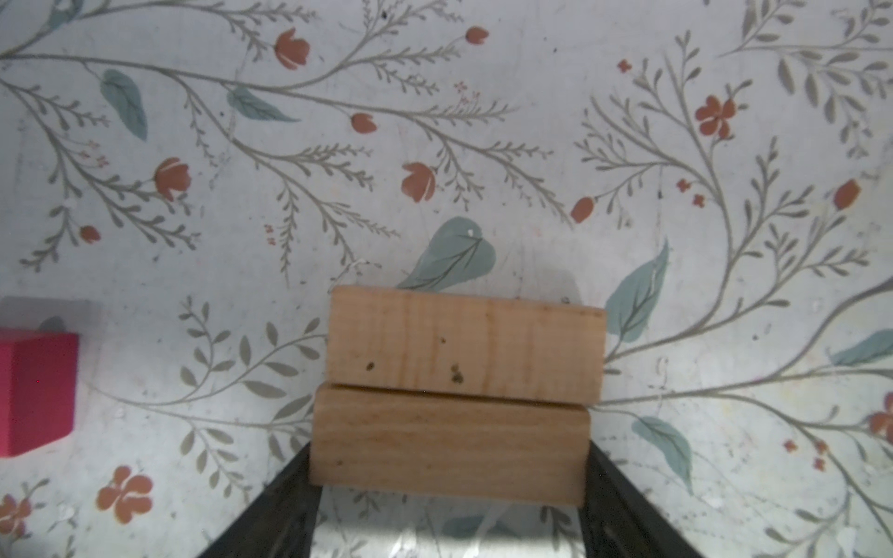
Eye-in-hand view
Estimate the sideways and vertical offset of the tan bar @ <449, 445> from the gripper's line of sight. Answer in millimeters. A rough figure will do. right 1, then up 12
